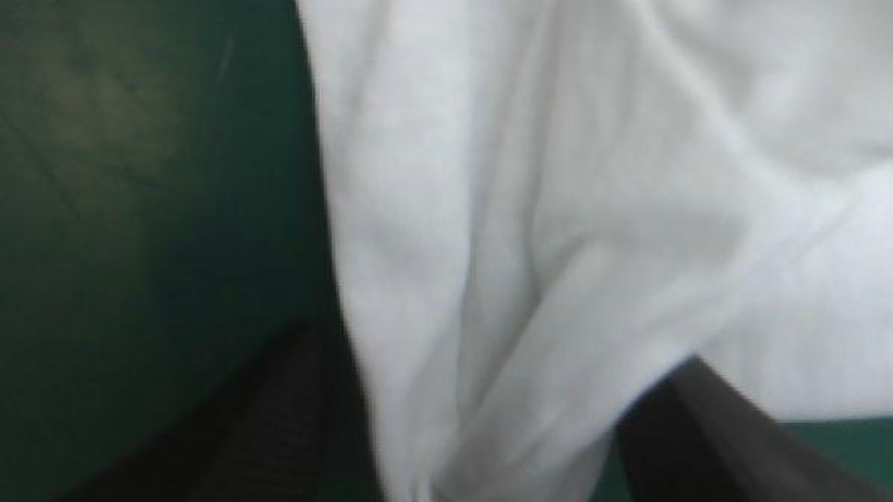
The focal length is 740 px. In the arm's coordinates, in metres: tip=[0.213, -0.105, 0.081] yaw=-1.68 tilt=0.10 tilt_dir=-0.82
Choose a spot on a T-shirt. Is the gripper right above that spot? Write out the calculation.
T-shirt: pixel (478, 305)
Where the gripper would land: (481, 372)
Gap right in the image ≈ 0.000 m
Gap up in the image ≈ 0.011 m
Image right, in the arm's axes = (cos(yaw), sin(yaw)) = (cos(-1.68), sin(-1.68)) = (-0.109, -0.994)
Image up, in the arm's axes = (-sin(yaw), cos(yaw)) = (0.994, -0.109)
Move = gap right * image right + gap up * image up = 0.000 * (-0.109, -0.994) + 0.011 * (0.994, -0.109) = (0.011, -0.001) m
Target = tip + move = (0.213, -0.105) + (0.011, -0.001) = (0.224, -0.106) m
Distance to move = sqrt(0.011^2 + (-0.001)^2) = 0.011 m
Lined up (within 0.02 m)? 0.011 < 0.02, so yes
